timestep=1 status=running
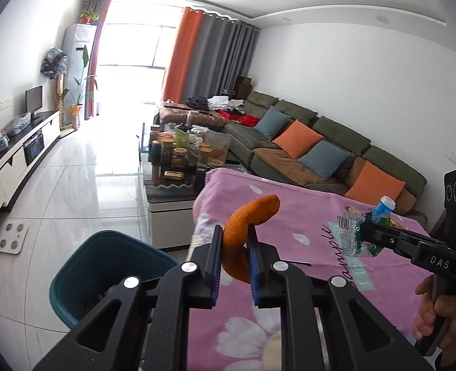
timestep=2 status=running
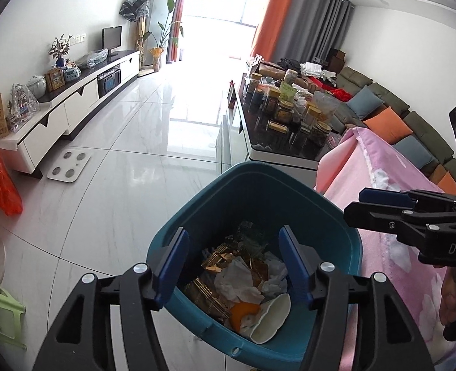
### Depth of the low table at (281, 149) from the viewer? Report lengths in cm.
74cm

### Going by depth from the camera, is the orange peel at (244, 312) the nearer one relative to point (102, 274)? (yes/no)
Yes

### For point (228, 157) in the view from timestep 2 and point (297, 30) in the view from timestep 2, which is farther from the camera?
Point (297, 30) in the view from timestep 2

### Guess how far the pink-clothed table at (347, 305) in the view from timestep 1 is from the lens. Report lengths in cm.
5cm

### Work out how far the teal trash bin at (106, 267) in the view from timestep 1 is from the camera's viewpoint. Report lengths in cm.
27cm

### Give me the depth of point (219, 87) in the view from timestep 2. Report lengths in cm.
226cm

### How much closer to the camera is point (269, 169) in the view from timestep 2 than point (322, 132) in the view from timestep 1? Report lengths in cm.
157cm

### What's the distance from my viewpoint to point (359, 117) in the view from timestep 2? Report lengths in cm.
158cm

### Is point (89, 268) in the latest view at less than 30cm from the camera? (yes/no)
No

